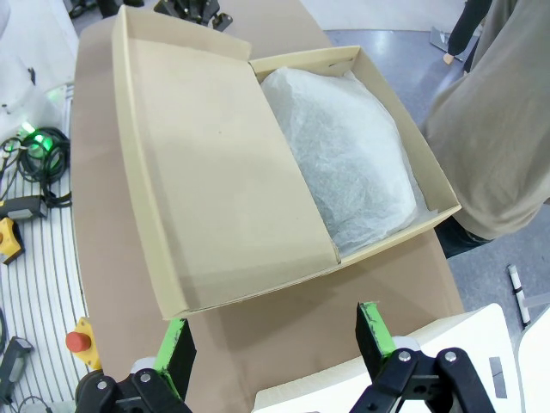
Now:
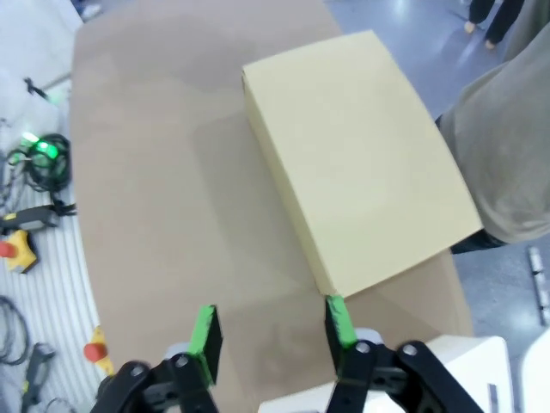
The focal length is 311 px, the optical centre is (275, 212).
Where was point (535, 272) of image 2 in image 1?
[517, 290]
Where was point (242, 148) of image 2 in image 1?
hidden
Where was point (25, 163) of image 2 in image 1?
[19, 151]
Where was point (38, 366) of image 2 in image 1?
[13, 362]
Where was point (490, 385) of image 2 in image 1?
[493, 358]
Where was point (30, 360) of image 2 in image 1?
[4, 356]
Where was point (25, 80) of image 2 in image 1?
[29, 70]
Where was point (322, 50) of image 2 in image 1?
[320, 51]
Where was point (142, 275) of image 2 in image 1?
[136, 256]
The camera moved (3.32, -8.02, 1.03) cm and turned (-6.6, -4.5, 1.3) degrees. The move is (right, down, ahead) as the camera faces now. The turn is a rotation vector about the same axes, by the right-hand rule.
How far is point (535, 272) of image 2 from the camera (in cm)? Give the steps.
Same point in image 1: (517, 290)
Lens distortion: too large to triangulate
Estimated depth ≈ 123.0 cm
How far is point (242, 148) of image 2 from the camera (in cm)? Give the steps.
Same point in image 1: hidden, so can't triangulate
Estimated depth ≈ 50.8 cm
